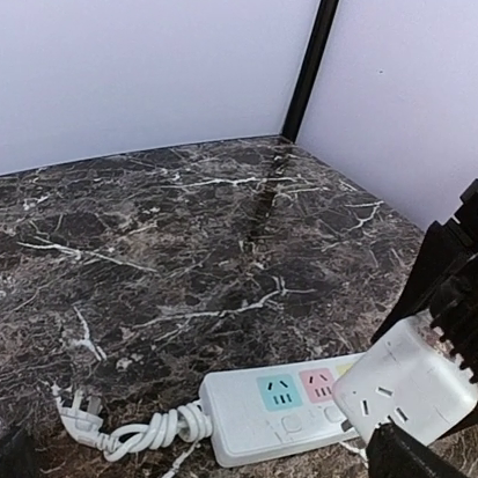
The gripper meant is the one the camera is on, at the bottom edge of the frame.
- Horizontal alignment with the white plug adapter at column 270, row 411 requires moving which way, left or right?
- right
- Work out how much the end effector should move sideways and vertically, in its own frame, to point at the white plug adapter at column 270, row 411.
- right by 0.054 metres, then down by 0.158 metres
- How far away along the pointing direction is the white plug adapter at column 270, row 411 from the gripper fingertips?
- 0.157 metres
